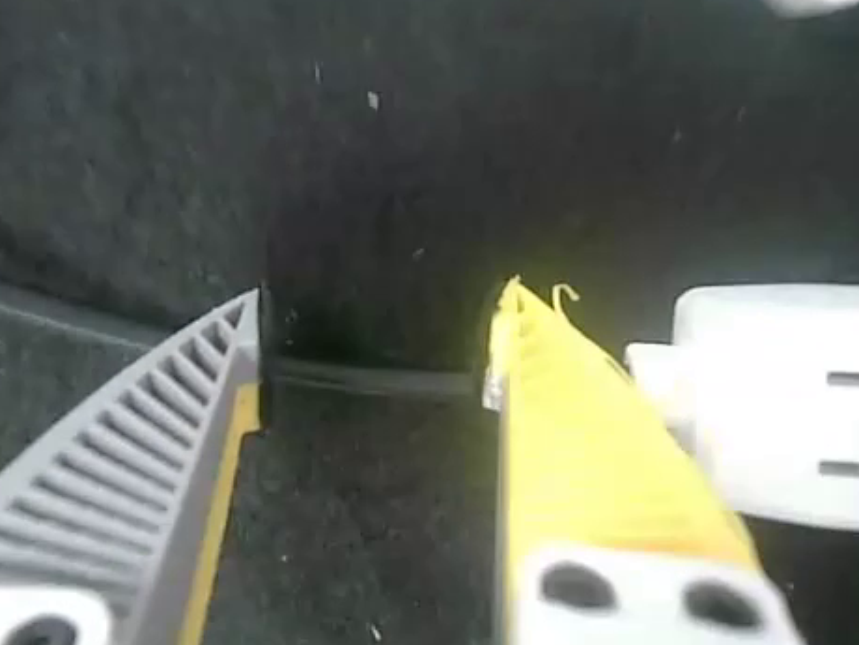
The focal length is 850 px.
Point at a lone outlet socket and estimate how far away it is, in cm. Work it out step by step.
Pixel: (824, 408)
Edge pixels: (799, 285), (799, 522)
Span in pixels = 522 − 285 = 237 px
Physical span ≈ 3.2 cm
Depth = focal length × physical span ÷ span in pixels = 850 × 3.2 ÷ 237 = 11.5 cm
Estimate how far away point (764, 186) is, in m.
0.124
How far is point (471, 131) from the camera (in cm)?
12.4
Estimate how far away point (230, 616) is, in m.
0.130
